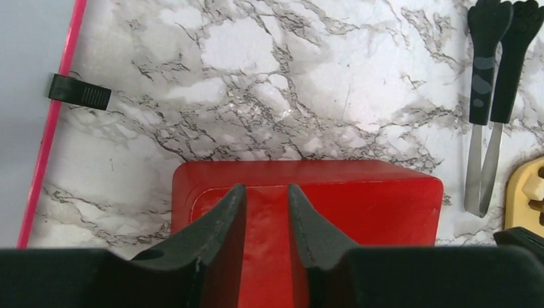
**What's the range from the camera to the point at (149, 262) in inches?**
2.7 inches

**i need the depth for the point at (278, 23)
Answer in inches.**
9.7 inches

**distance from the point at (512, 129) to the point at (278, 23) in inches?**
13.0 inches

